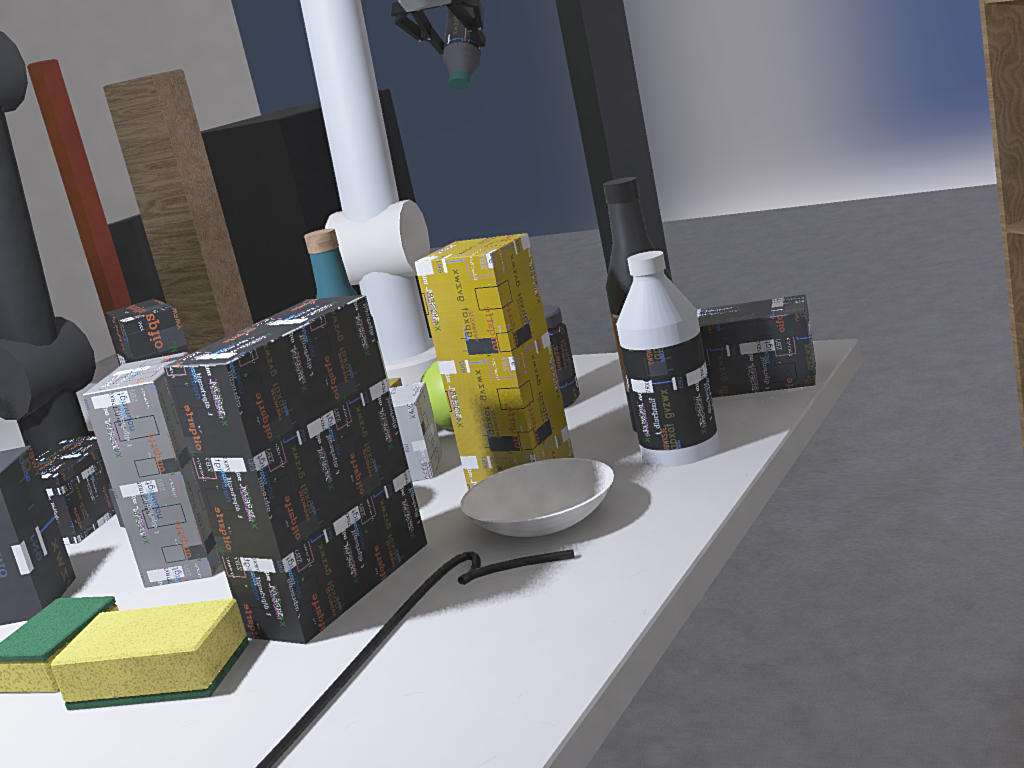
Depth-wise, pixel (562, 516) or the bottle at (460, 51): which comes first?
It's pixel (562, 516).
Which is further off, pixel (991, 526) or the sponge at (46, 642)?
Pixel (991, 526) is further away.
Give the depth of pixel (211, 665) relative to the camera. Give it in m.
Roughly 0.84 meters from the viewpoint.
If you measured straight from the sponge at (46, 642) to the bottle at (460, 51) with a ruler, what would you get in m?
My estimate is 1.14 meters.
Looking at this photo, is pixel (186, 679) or pixel (773, 236) farther from where the picture was taken?
That would be pixel (773, 236).
Work out how far pixel (773, 236) is from pixel (562, 516). Give it in m.
Around 4.28 meters.
pixel (815, 334) further than 7 meters from cam
Return a boolean.
false
Check whether the distance from the camera to pixel (937, 335) exceeds 1 meter. Return a boolean.
true
